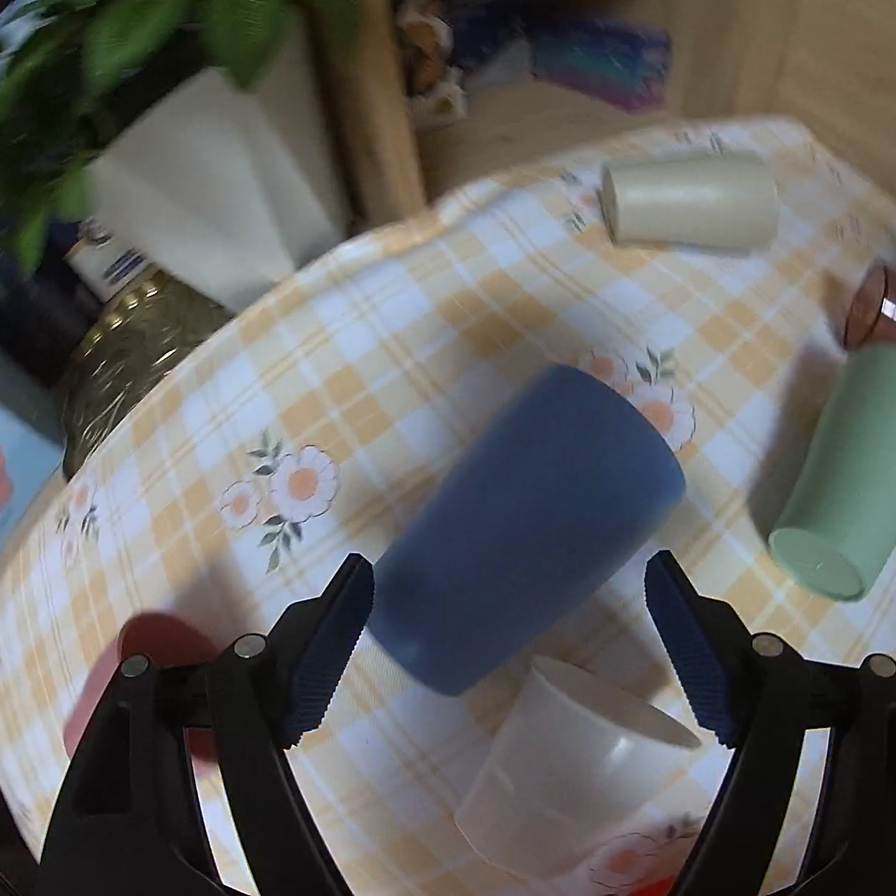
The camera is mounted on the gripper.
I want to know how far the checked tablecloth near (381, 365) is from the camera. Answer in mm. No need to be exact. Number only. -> 222
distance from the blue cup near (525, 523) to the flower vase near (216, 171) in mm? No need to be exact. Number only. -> 217
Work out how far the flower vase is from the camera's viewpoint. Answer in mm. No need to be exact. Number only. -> 152
